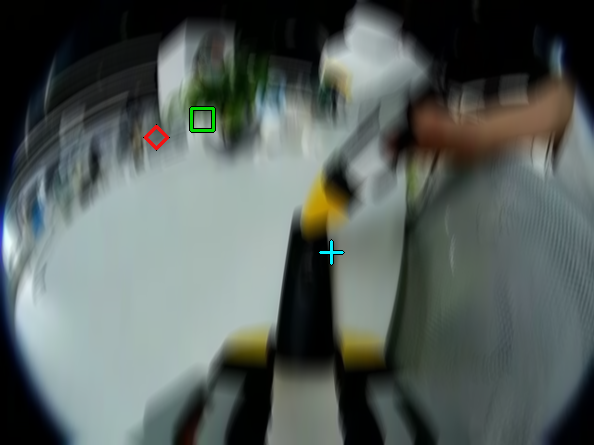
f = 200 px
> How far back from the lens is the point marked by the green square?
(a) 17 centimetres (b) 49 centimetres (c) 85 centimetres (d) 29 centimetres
b
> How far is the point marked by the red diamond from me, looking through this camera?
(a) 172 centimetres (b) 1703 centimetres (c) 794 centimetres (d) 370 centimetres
a
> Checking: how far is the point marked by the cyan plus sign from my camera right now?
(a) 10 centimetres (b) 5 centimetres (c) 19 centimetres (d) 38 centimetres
c
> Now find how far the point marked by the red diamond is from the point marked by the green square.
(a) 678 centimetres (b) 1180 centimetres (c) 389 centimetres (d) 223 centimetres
d
